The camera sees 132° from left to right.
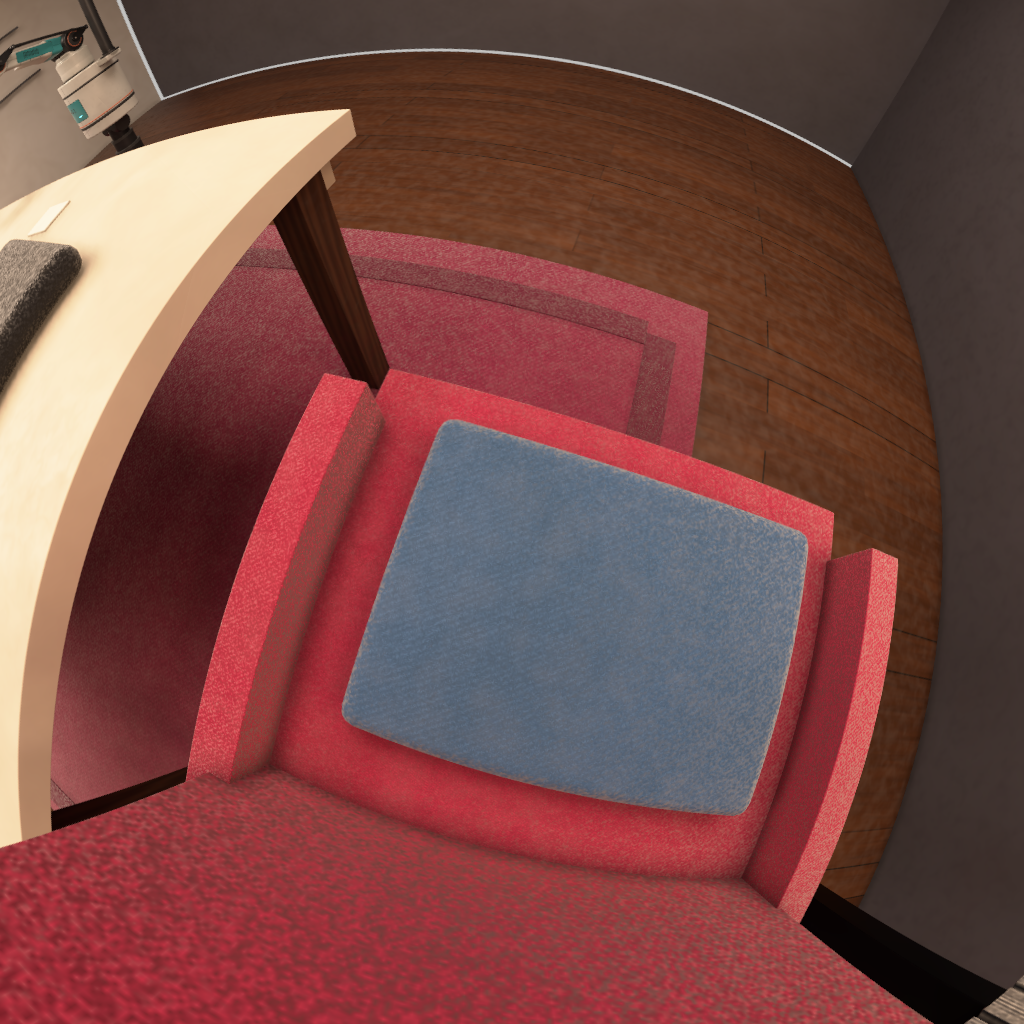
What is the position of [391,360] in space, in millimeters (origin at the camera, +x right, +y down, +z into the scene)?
(-349, -439, 1206)

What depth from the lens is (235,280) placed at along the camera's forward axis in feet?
4.265

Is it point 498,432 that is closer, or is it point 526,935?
point 526,935

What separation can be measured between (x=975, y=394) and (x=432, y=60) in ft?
12.488

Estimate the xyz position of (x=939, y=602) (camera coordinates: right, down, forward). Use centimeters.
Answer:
(159.4, 33.7, 108.7)

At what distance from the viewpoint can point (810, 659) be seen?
501 millimetres

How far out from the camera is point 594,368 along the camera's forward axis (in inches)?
47.99

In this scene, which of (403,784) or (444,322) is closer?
(403,784)

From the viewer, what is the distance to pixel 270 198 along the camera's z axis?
449 mm

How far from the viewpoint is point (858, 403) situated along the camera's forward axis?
1.276 meters

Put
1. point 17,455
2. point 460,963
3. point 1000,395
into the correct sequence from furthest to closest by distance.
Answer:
point 1000,395, point 17,455, point 460,963

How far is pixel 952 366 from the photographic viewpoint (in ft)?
3.828

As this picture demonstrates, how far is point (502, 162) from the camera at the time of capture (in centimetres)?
153.5

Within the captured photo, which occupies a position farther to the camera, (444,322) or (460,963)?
(444,322)

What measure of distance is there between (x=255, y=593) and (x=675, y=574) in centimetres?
44.4

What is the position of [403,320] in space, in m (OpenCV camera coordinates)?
(-0.331, -0.585, 1.246)

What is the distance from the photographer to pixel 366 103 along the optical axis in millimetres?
1746

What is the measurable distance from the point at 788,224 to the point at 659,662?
2.251 meters

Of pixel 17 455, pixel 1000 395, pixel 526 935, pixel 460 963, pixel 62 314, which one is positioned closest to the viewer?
pixel 460 963

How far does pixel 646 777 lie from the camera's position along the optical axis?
0.390 metres

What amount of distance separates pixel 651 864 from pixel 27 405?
3.394 ft

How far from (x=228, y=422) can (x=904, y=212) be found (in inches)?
135.16

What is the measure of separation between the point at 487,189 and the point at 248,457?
1.370 metres
